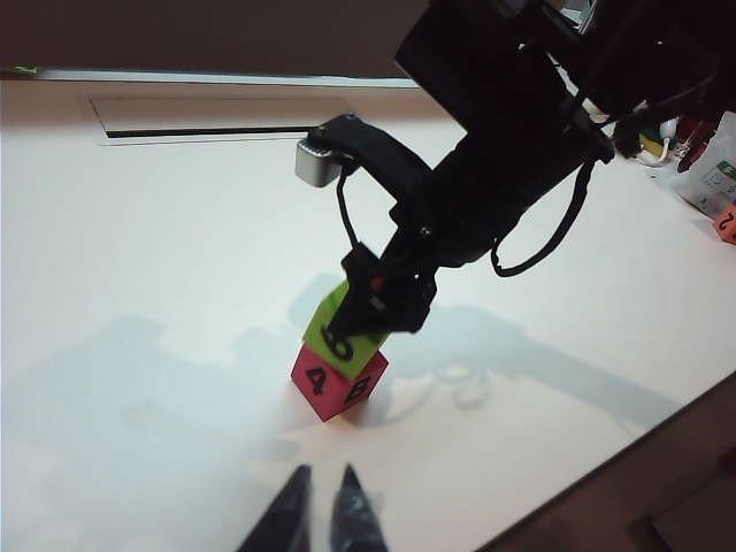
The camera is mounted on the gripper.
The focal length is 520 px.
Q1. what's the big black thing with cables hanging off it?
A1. it's a robot arm with a gripper on the end.

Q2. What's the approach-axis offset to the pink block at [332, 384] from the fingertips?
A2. 0.241 m

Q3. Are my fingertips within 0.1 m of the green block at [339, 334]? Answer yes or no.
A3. No

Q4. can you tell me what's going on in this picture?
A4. a black robot arm is holding a numbered cube right on top of another one on a white surface.

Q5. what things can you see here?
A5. i can see a black robot arm with cables, a green block, a pinkish-red block, a white table, an orange block at the edge and part of a plastic bag.

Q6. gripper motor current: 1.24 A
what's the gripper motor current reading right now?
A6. the gripper motor current is 1.24 A.

